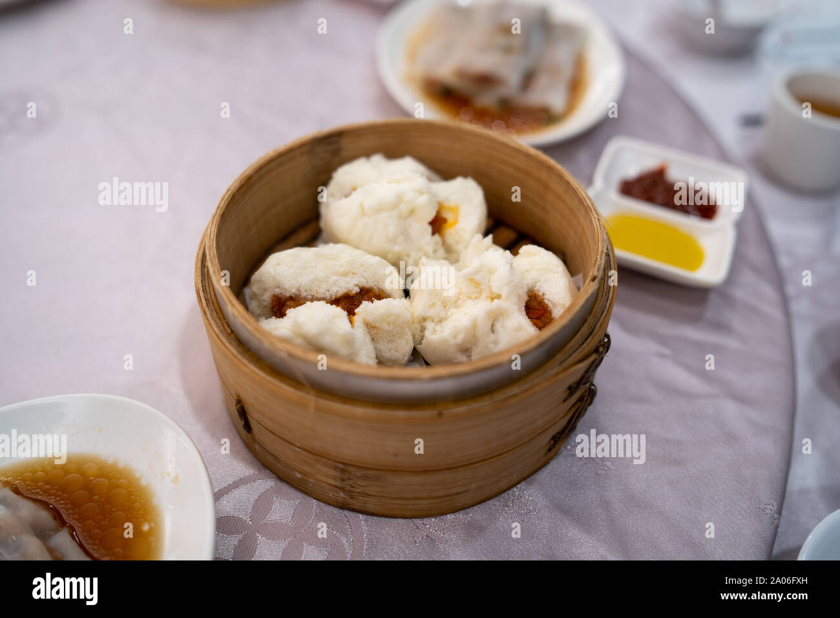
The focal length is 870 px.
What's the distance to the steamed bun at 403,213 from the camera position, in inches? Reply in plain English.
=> 16.3 in or so.
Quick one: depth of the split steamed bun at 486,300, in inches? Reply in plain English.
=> It's roughly 14.8 in from the lens.
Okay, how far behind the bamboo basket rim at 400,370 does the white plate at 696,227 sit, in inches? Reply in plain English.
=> That's about 6.7 in.
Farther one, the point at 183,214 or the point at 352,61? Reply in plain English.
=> The point at 352,61 sits farther back.
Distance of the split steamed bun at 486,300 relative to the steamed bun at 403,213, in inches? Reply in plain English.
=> About 2.7 in apart.
